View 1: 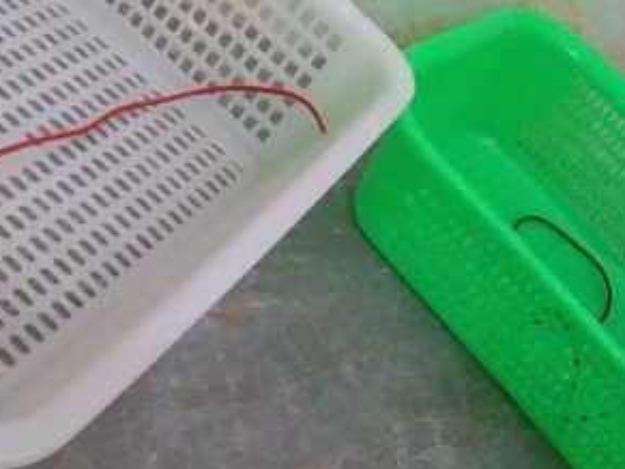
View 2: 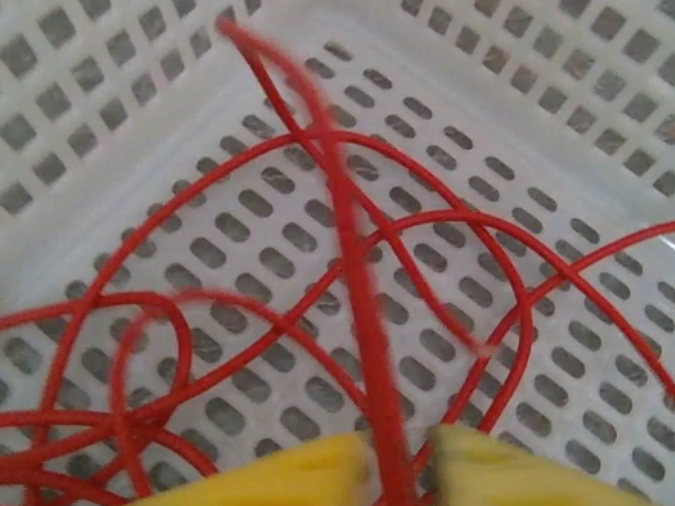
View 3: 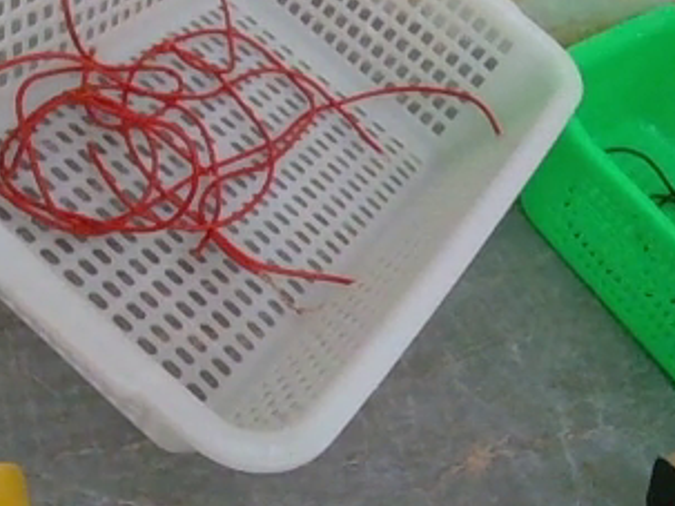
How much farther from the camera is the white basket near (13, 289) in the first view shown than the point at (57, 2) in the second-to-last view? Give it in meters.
0.242

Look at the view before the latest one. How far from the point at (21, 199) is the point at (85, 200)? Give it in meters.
0.014

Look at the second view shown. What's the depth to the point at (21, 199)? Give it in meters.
0.154

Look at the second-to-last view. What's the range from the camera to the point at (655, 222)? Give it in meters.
0.172

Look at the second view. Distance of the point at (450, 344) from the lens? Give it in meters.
0.159

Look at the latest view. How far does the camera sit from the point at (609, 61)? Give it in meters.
0.577

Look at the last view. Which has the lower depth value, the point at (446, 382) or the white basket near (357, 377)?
white basket near (357, 377)

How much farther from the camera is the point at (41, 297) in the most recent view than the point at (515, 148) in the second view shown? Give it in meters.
0.114

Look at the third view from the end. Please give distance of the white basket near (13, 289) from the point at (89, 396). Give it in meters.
0.143

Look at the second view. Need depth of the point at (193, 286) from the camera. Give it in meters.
0.159

